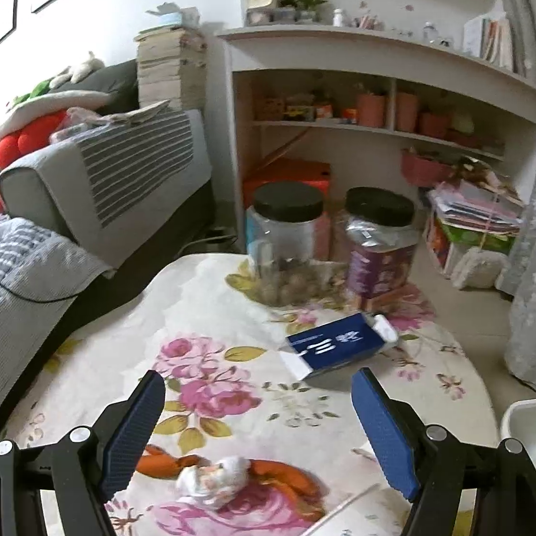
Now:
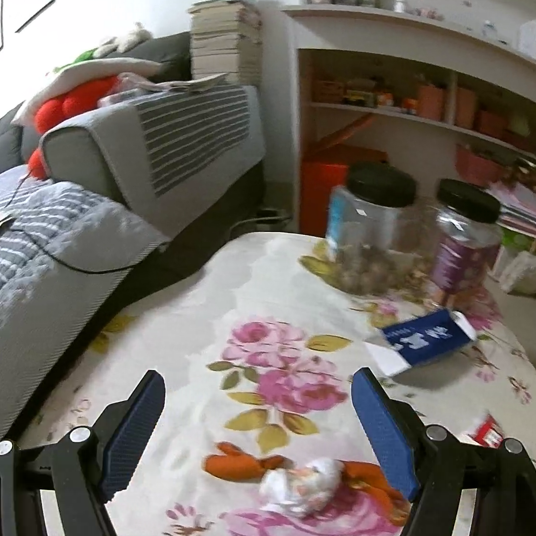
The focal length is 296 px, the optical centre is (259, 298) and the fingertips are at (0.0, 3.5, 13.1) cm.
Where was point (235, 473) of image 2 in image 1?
[158, 471]
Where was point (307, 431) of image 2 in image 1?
[221, 434]
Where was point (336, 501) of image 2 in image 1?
[249, 496]
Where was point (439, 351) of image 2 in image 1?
[348, 354]
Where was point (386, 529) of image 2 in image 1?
[299, 523]
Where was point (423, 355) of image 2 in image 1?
[328, 359]
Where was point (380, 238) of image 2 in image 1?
[301, 250]
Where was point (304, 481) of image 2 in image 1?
[211, 476]
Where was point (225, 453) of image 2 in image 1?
[150, 453]
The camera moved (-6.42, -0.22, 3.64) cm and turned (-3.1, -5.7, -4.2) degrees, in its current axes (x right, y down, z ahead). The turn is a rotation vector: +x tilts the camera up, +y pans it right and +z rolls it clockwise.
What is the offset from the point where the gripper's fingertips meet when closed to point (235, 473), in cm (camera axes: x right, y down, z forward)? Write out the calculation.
In image 1: (158, 471)
Lens distortion: too large to triangulate
Estimated depth ≈ 21.7 cm
Right of the camera ≈ -2.0 cm
Down from the camera ≈ 14.7 cm
Offset = (right, down, depth) − fingertips = (-2.0, 14.7, 21.7) − (0.0, 3.5, 13.1) = (-2.0, 11.2, 8.6) cm
Between the fingers? no
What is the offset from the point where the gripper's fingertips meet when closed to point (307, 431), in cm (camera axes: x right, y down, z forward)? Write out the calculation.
In image 1: (221, 434)
Lens distortion: too large to triangulate
Estimated depth ≈ 25.4 cm
Right of the camera ≈ 4.5 cm
Down from the camera ≈ 12.5 cm
Offset = (right, down, depth) − fingertips = (4.5, 12.5, 25.4) − (0.0, 3.5, 13.1) = (4.5, 9.0, 12.3) cm
Between the fingers? no
